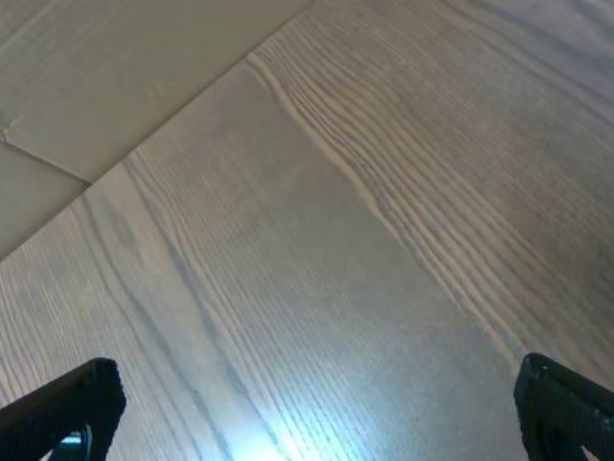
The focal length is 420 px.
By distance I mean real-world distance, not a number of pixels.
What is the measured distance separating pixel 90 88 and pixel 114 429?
1.388 feet

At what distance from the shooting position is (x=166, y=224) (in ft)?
1.499

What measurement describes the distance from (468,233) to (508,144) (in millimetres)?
90

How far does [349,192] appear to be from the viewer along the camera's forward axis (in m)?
0.401

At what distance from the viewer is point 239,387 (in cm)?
37.8

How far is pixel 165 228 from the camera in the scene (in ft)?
1.495

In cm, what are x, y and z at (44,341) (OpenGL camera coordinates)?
(-29.6, -12.5, -46.4)

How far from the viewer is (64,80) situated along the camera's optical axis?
0.403 metres

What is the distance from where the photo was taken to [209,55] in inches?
18.50

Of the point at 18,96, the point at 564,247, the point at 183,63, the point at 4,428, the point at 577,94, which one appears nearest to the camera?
the point at 4,428

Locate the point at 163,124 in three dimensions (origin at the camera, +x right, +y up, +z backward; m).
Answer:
(-0.174, 0.128, -0.503)

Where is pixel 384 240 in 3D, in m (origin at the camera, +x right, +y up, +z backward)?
(0.070, -0.009, -0.376)

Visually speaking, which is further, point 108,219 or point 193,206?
point 108,219

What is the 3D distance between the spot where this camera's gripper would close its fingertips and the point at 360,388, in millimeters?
272

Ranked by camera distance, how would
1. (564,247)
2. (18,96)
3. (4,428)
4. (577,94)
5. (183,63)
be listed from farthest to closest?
(183,63), (18,96), (577,94), (564,247), (4,428)

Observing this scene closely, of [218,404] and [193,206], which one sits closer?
[218,404]

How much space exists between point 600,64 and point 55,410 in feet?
1.492

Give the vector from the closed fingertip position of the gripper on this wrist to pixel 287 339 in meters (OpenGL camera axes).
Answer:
(-0.017, -0.065, -0.282)

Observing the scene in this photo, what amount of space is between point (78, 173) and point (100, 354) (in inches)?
8.35

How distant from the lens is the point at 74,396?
0.255ft

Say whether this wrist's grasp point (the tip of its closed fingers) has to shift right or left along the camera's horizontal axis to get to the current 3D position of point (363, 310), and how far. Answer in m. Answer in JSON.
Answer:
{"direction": "right", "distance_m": 0.050}

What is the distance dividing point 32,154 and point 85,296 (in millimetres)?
163

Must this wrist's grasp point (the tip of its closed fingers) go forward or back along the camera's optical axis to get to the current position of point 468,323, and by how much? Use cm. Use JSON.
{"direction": "forward", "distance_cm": 23.9}

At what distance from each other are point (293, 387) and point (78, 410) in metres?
0.303

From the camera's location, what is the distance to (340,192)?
40.4cm

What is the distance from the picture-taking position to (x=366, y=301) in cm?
36.5
